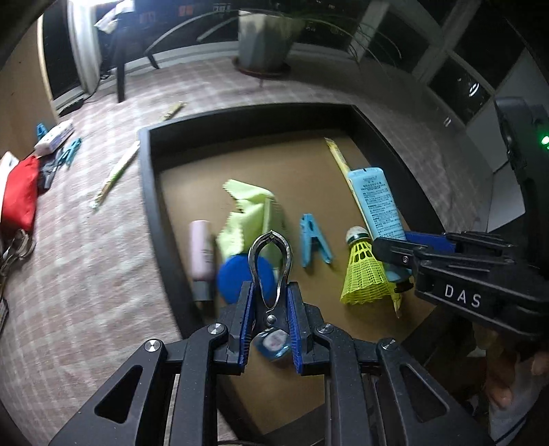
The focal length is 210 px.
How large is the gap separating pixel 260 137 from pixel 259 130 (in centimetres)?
1.0

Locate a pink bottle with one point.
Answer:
[202, 250]

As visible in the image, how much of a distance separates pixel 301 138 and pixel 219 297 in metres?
0.237

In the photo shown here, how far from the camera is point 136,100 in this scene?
26.3 cm

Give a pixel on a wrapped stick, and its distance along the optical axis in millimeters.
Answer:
(117, 175), 202 millimeters

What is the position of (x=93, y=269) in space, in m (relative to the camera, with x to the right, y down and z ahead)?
(-0.184, 0.038, 0.157)

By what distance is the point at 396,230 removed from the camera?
15.1 cm

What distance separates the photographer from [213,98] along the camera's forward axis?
0.950 ft

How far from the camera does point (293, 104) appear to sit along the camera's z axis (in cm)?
24.7

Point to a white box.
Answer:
(55, 137)

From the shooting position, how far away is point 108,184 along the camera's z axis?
0.634 ft

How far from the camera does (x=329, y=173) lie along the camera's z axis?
0.865 feet

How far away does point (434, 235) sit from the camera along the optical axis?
13.6cm

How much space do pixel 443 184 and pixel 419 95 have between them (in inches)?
26.19

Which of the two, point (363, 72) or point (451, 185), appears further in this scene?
point (363, 72)

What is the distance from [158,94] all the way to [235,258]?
0.334 meters

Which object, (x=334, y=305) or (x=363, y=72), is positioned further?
(x=363, y=72)

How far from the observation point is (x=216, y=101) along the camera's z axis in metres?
0.288

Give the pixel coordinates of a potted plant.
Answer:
(268, 34)

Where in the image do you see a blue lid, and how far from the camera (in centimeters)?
(232,277), 17.0 centimeters

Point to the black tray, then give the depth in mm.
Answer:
(151,191), 156 mm

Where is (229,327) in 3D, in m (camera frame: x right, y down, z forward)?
(-0.018, 0.040, 0.080)

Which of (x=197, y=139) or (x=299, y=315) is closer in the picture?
(x=299, y=315)
